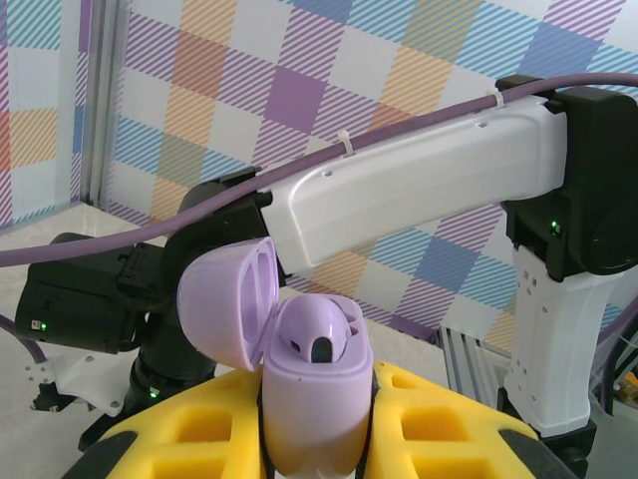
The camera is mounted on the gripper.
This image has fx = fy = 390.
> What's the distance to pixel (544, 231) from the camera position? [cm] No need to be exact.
27 cm
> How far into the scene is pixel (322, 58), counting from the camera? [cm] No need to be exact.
62 cm
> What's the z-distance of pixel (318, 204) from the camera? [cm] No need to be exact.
22 cm
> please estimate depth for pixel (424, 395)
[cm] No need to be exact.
8 cm
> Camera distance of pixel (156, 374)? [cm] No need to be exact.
27 cm
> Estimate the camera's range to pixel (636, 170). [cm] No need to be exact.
22 cm
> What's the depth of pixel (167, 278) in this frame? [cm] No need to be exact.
23 cm
